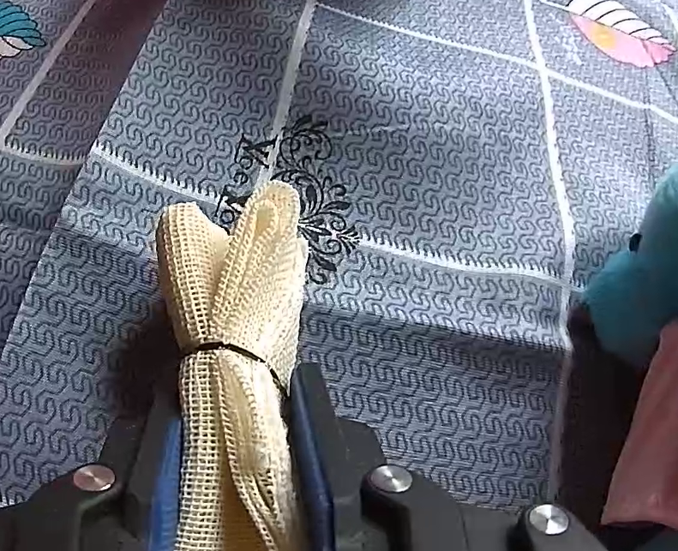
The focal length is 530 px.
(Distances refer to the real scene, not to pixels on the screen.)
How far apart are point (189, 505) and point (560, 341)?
0.116 metres

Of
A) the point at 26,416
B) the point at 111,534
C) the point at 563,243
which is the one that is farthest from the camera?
the point at 563,243

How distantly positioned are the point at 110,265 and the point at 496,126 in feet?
0.470

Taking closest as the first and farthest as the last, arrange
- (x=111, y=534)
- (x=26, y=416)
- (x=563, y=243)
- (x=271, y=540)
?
(x=111, y=534), (x=271, y=540), (x=26, y=416), (x=563, y=243)

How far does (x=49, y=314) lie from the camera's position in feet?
0.408

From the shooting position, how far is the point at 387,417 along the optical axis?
137mm

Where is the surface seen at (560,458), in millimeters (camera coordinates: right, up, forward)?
(66, -53, 138)

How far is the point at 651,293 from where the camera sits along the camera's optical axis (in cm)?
13.1

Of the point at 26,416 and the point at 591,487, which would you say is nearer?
the point at 26,416

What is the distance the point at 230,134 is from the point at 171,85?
2.7 cm

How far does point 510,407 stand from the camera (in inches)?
5.61

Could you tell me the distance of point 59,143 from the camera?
0.154 meters

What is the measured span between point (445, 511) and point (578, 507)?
0.086 m

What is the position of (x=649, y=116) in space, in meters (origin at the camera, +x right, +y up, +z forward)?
(0.148, 0.068, 0.207)

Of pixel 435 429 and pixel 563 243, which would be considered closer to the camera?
pixel 435 429

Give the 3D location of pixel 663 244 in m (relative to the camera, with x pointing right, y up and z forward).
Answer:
(0.091, 0.007, 0.126)

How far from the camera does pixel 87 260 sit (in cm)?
13.2

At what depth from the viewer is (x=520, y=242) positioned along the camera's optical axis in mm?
167

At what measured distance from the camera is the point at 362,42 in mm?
192

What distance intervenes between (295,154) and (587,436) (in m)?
0.128

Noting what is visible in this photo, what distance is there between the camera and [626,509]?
0.350 ft

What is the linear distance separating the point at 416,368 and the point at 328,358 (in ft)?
0.080

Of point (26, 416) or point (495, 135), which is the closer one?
point (26, 416)
